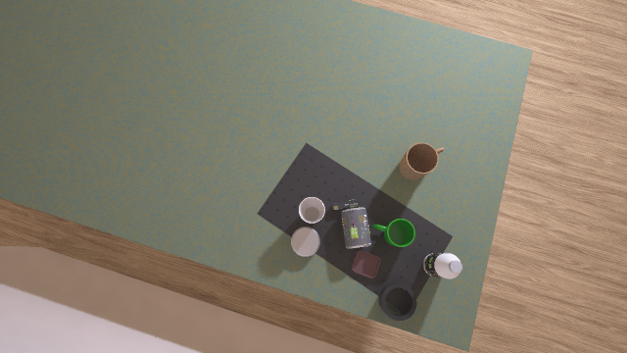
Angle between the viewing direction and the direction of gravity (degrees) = 12
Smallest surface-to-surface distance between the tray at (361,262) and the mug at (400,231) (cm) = 5.0
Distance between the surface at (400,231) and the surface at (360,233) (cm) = 14.7
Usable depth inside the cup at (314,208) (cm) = 10.5
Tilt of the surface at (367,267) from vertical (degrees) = 89
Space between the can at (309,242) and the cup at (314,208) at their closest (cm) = 1.5
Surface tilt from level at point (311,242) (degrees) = 0
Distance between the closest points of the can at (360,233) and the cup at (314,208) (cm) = 5.6
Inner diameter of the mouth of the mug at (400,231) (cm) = 7.1
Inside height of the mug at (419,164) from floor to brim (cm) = 11.2
